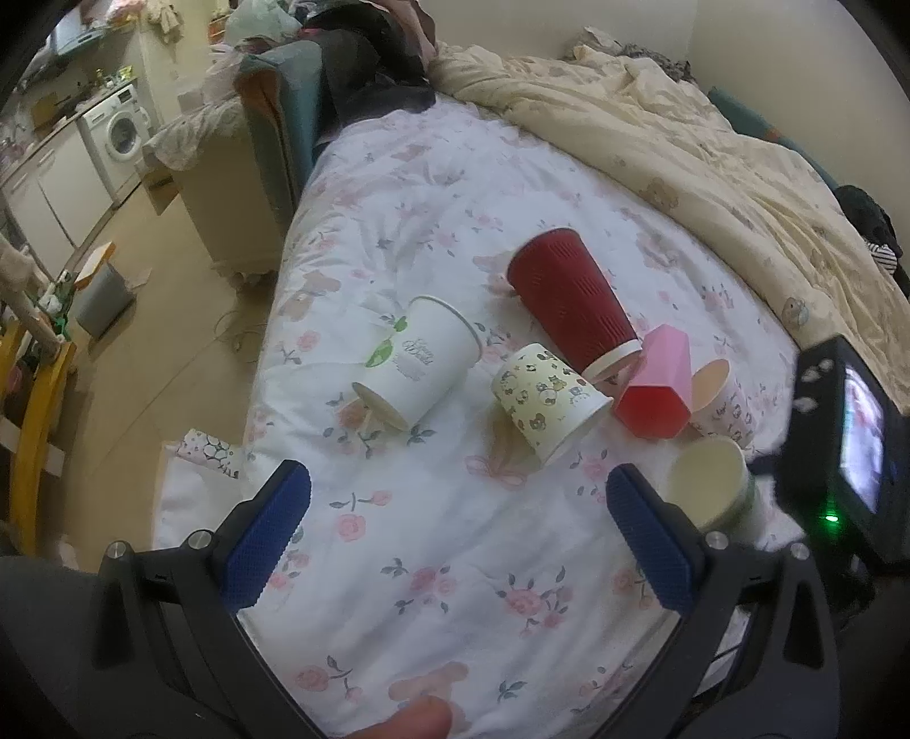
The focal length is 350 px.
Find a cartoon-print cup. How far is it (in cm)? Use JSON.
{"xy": [549, 397], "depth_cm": 22.2}
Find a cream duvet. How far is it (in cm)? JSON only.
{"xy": [711, 147], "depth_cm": 58.5}
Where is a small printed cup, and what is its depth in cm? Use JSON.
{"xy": [720, 400], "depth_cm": 23.2}
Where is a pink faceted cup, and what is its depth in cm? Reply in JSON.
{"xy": [657, 386], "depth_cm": 23.5}
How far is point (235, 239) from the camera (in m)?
0.726
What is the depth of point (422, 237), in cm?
36.8
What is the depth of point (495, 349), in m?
0.308
